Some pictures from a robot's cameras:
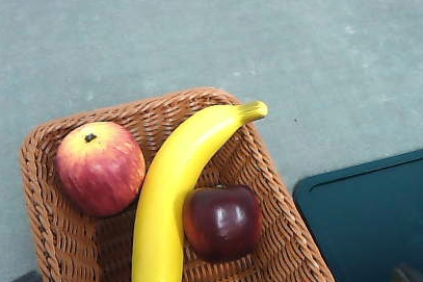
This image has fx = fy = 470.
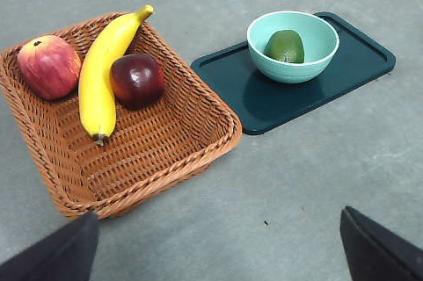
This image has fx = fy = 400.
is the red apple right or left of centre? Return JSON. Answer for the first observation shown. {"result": "left"}
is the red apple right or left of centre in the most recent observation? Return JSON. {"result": "left"}
